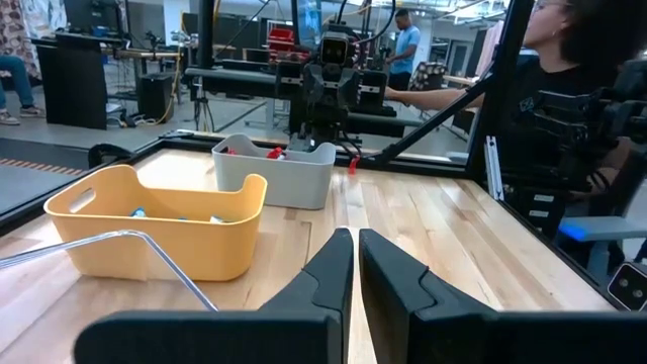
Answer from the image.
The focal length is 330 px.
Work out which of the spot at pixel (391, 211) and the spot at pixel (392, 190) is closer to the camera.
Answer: It looks like the spot at pixel (391, 211) is nearer.
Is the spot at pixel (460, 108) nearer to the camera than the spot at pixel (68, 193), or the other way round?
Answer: The spot at pixel (68, 193) sits closer.
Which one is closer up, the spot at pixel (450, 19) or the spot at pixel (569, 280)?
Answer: The spot at pixel (569, 280) is the nearer one.
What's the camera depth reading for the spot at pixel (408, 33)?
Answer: Looks like 343.4 centimetres.
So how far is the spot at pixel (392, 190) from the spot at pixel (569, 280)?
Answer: Estimated: 31.8 centimetres.
